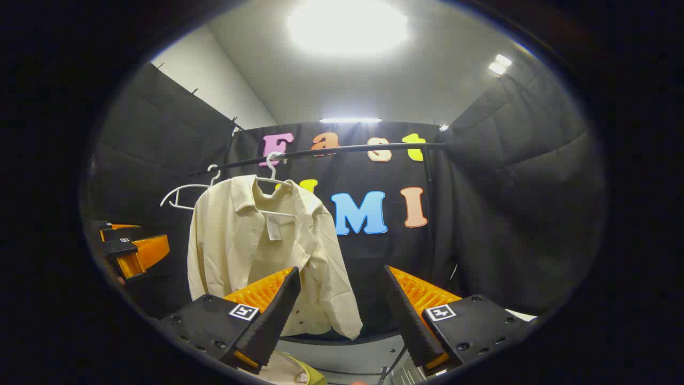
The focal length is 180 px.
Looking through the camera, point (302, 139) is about 1237 millimeters away.
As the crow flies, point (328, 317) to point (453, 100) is 3502 millimeters.
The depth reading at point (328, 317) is 440 millimeters.
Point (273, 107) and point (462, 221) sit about 3339 millimeters from each other.
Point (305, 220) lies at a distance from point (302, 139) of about 1011 millimeters.
